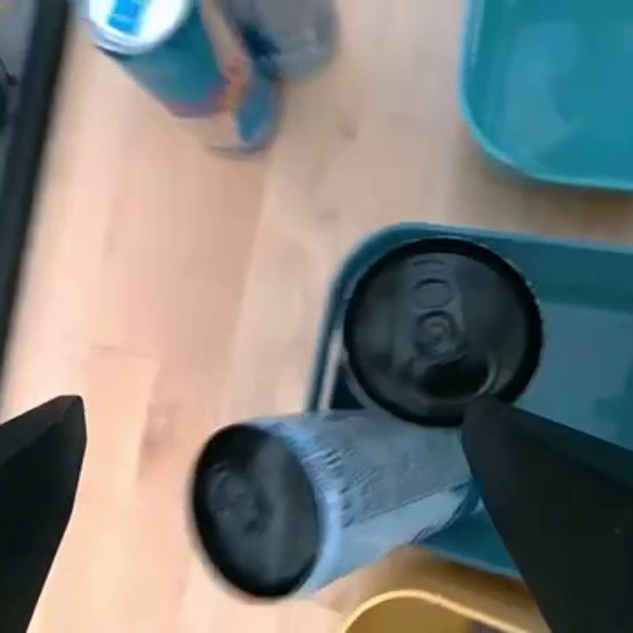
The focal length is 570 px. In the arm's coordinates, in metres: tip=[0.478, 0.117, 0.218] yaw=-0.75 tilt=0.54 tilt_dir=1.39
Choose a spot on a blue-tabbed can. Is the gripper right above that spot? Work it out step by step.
Blue-tabbed can: pixel (169, 37)
Going straight down, the gripper lands at: (346, 403)
Offset right in the image ≈ -0.064 m
Offset up in the image ≈ 0.140 m
Image right, in the arm's axes = (cos(yaw), sin(yaw)) = (cos(-0.75), sin(-0.75)) = (0.732, -0.682)
Image up, in the arm's axes = (-sin(yaw), cos(yaw)) = (0.682, 0.732)
Move = offset right * image right + offset up * image up = -0.064 * (0.732, -0.682) + 0.140 * (0.682, 0.732) = (0.049, 0.146) m
Goal = tip + move = (0.478, 0.117) + (0.049, 0.146) = (0.527, 0.263) m
Distance to move = sqrt(0.049^2 + 0.146^2) = 0.154 m
Lined up (within 0.02 m)? 0.154 >= 0.02, so no
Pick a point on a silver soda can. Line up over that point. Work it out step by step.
Silver soda can: pixel (322, 486)
Going straight down, the gripper lands at: (346, 403)
Offset right in the image ≈ -0.004 m
Offset up in the image ≈ -0.023 m
Image right, in the arm's axes = (cos(yaw), sin(yaw)) = (cos(-0.75), sin(-0.75)) = (0.732, -0.682)
Image up, in the arm's axes = (-sin(yaw), cos(yaw)) = (0.682, 0.732)
Move = offset right * image right + offset up * image up = -0.004 * (0.732, -0.682) + (-0.023) * (0.682, 0.732) = (-0.019, -0.014) m
Goal = tip + move = (0.478, 0.117) + (-0.019, -0.014) = (0.459, 0.103) m
Distance to move = sqrt((-0.019)^2 + (-0.014)^2) = 0.024 m
Lined up already (within 0.02 m)? 0.024 >= 0.02, so no
